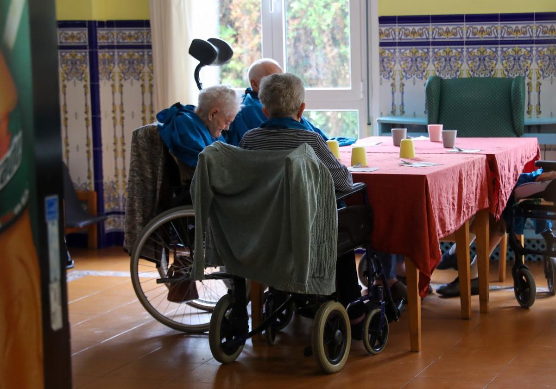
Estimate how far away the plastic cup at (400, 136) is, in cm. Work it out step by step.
Endpoints: (398, 128), (398, 146)
Physical size ~ 9.9 cm
Apparent size = 146 - 128 = 18 px
Focal length ~ 1370 px
Distance = focal length * physical size / apparent size = 1370 * 9.9 / 18 = 753.5 cm
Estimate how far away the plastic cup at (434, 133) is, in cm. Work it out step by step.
Endpoints: (435, 124), (435, 142)
Physical size ~ 10.3 cm
Apparent size = 142 - 124 = 18 px
Distance = focal length * physical size / apparent size = 1370 * 10.3 / 18 = 783.9 cm
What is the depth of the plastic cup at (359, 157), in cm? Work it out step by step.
Endpoints: (358, 146), (358, 166)
Physical size ~ 8.4 cm
Apparent size = 166 - 146 = 20 px
Distance = focal length * physical size / apparent size = 1370 * 8.4 / 20 = 575.4 cm
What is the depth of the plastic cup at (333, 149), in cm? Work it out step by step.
Endpoints: (331, 140), (339, 159)
Physical size ~ 9.7 cm
Apparent size = sqrt((339 - 331)**2 + (159 - 140)**2) = 21 px
Distance = focal length * physical size / apparent size = 1370 * 9.7 / 21 = 632.8 cm
